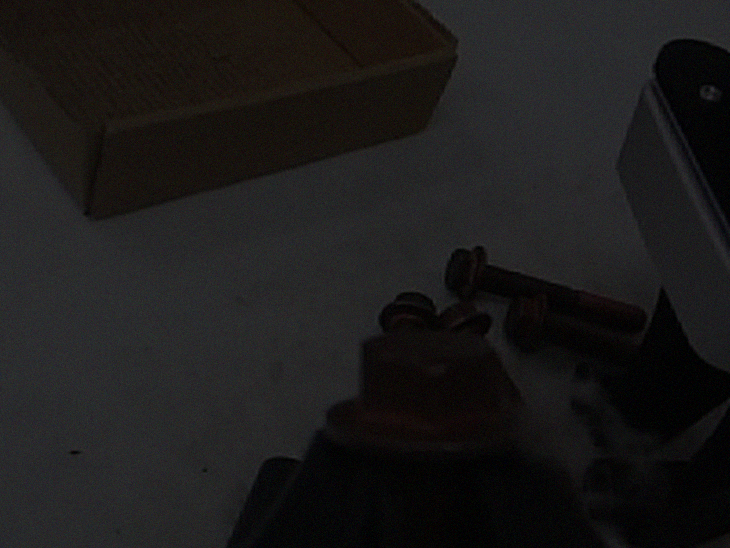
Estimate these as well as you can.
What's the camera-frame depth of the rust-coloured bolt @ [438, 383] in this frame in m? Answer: 0.105
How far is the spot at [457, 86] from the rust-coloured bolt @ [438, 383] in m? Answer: 0.403
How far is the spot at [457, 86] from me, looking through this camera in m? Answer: 0.496
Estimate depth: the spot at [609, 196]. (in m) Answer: 0.464
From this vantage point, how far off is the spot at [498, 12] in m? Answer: 0.552
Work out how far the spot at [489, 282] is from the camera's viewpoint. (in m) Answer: 0.394
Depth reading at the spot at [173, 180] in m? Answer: 0.391
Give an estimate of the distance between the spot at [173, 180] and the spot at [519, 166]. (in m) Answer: 0.149
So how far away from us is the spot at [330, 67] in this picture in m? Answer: 0.478
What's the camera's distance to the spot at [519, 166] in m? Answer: 0.464
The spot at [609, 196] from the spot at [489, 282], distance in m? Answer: 0.097
